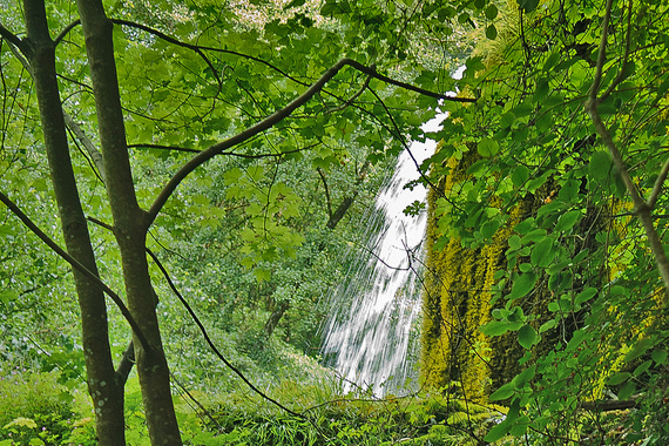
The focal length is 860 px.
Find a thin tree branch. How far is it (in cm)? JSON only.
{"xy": [282, 117], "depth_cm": 295.3}
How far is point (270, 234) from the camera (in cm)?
438.2
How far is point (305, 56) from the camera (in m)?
4.263
